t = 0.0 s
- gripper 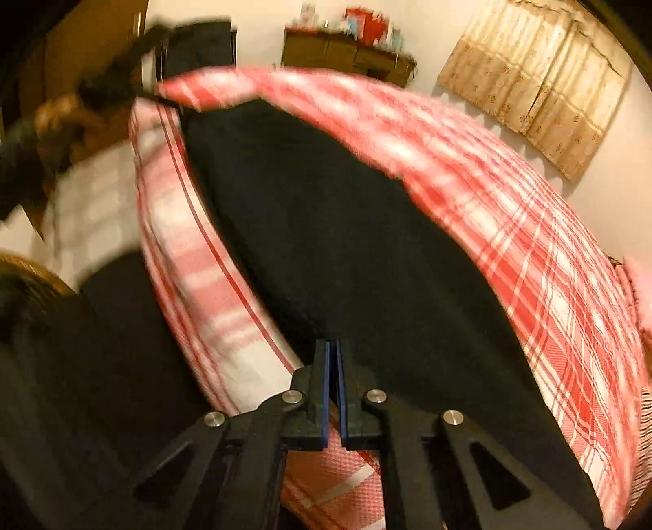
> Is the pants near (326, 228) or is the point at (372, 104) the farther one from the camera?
the point at (372, 104)
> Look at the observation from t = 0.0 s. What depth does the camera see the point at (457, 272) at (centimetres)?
17.8 centimetres
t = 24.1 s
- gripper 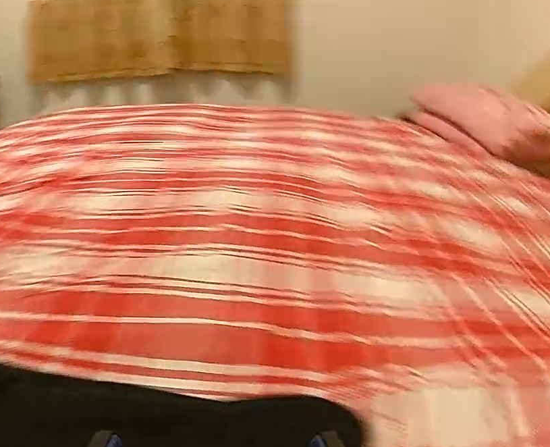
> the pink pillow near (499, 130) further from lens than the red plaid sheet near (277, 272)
yes
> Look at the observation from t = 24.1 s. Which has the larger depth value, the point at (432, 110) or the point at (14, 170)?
the point at (432, 110)
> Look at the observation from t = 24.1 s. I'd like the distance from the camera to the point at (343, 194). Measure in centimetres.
56.8 centimetres
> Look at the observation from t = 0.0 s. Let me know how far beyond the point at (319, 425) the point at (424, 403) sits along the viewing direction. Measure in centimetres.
5.9 centimetres
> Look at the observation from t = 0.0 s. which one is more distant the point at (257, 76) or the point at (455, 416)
the point at (257, 76)
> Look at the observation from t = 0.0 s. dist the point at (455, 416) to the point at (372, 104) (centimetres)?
60.9 centimetres
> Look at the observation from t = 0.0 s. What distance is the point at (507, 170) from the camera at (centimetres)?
53.0 centimetres
